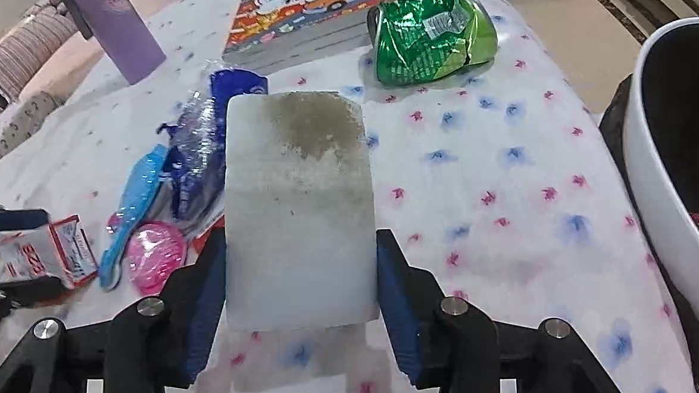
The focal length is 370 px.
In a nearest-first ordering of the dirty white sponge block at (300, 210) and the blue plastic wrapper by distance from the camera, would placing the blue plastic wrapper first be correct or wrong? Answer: Wrong
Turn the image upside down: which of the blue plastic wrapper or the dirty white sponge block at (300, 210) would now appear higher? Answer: The dirty white sponge block
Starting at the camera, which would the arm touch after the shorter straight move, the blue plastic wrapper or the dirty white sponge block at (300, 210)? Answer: The dirty white sponge block
